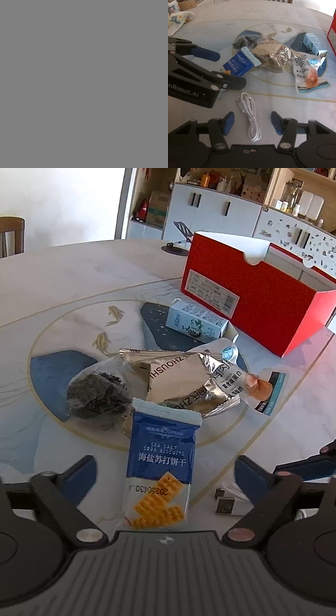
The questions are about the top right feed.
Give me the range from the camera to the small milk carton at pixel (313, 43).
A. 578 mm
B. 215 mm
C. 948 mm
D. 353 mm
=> B
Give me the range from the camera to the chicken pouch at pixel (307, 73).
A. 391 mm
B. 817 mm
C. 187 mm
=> C
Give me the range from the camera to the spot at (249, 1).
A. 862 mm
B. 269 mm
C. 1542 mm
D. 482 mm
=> D
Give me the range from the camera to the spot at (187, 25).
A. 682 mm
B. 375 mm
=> B
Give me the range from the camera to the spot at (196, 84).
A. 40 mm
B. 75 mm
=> B
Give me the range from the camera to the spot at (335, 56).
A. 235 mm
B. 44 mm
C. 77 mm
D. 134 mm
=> A
